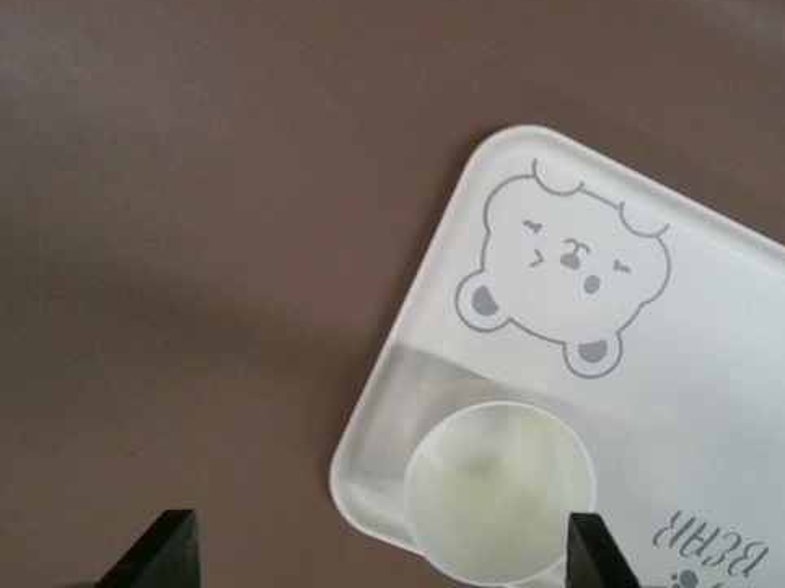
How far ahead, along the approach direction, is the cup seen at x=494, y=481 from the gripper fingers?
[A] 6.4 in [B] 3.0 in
A

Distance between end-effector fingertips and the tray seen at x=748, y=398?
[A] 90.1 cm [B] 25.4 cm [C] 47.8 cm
B

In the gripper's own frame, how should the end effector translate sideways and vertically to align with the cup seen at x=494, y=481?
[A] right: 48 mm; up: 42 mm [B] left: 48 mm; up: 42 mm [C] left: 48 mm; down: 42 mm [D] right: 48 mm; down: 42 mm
D

